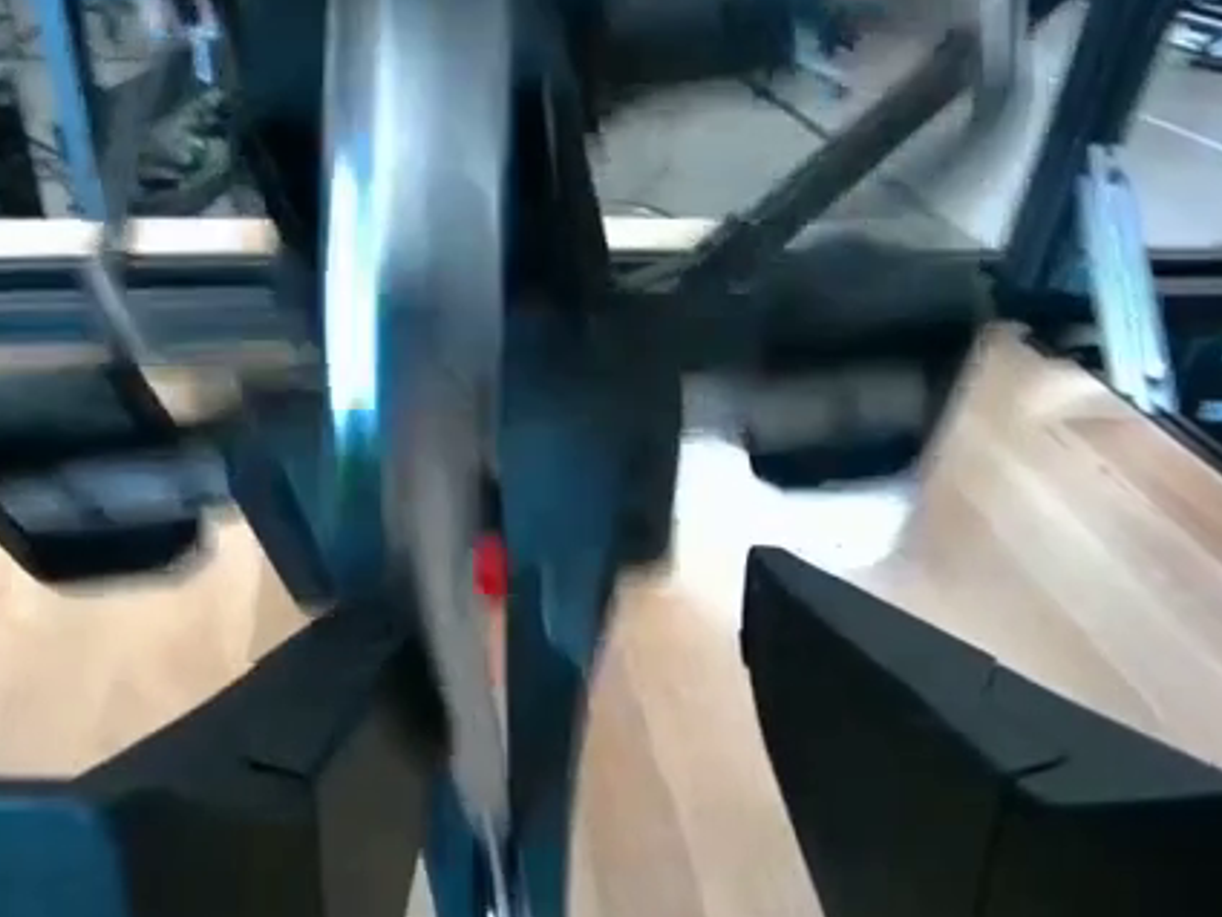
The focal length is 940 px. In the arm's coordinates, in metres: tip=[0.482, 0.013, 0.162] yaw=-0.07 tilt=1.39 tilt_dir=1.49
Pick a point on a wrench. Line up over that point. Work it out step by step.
Wrench: pixel (404, 335)
Spot straight below the gripper: (594, 774)
Offset right in the image ≈ -0.024 m
Offset up in the image ≈ 0.011 m
Image right, in the arm's axes = (cos(yaw), sin(yaw)) = (cos(-0.07), sin(-0.07)) = (0.998, -0.070)
Image up, in the arm's axes = (-sin(yaw), cos(yaw)) = (0.070, 0.998)
Move = offset right × image right + offset up × image up = -0.024 × (0.998, -0.070) + 0.011 × (0.070, 0.998) = (-0.023, 0.013) m
Target = tip + move = (0.482, 0.013) + (-0.023, 0.013) = (0.459, 0.026) m
Distance to move = √((-0.023)² + 0.013²) = 0.026 m
Already lined up (within 0.02 m)? 0.026 ≥ 0.02, so no
